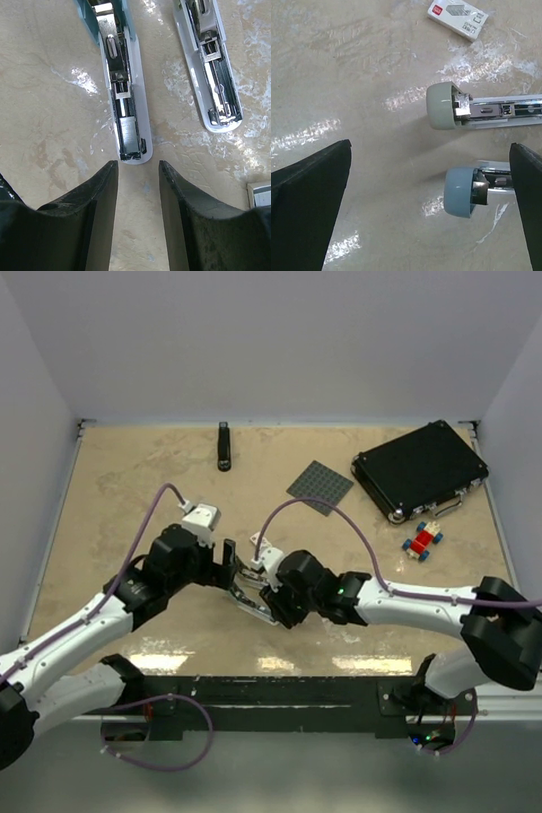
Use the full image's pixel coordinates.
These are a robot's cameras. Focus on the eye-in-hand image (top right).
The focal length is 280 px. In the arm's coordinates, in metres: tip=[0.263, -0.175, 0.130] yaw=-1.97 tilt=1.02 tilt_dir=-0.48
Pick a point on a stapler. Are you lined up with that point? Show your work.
Stapler: pixel (498, 107)
Spot straight below the gripper: (417, 149)
Error right in the picture ≈ 0.068 m
Error up in the picture ≈ 0.036 m
Picture right, in the arm's axes = (cos(yaw), sin(yaw)) = (cos(-1.97), sin(-1.97)) = (-0.389, -0.921)
Picture up, in the arm's axes = (-sin(yaw), cos(yaw)) = (0.921, -0.389)
Move = error right * picture right + error up * picture up = 0.068 * (-0.389, -0.921) + 0.036 * (0.921, -0.389) = (0.007, -0.077) m
Goal = tip + move = (0.263, -0.175) + (0.007, -0.077) = (0.270, -0.252) m
Length of the move = sqrt(0.007^2 + (-0.077)^2) = 0.077 m
Lined up (within 0.02 m)? 0.077 >= 0.02, so no
